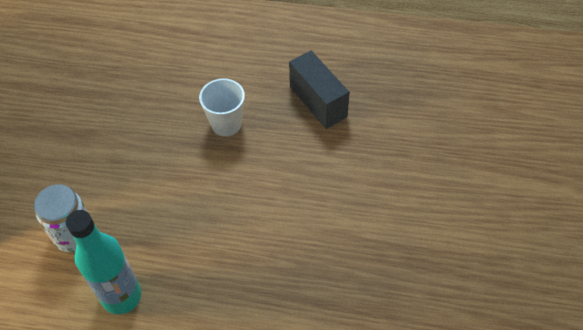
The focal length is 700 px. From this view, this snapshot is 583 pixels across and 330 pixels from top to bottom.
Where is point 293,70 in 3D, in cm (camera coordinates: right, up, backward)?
(0.4, 16.1, -118.4)

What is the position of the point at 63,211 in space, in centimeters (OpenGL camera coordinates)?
(-32.5, -6.5, -99.4)

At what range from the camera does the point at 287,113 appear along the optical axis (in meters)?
1.210

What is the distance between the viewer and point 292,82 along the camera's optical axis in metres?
1.216

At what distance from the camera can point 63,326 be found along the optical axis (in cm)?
100.9

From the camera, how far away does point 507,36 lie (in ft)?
4.261

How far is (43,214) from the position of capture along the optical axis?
99.2 cm

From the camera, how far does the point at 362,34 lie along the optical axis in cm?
130.8

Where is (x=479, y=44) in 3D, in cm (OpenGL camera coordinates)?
(34.9, 22.3, -128.8)

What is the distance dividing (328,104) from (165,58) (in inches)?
13.43

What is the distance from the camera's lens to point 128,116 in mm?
1213

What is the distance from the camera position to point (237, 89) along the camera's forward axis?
1156 mm

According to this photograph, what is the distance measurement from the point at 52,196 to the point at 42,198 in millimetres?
15

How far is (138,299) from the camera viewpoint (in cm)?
102.3
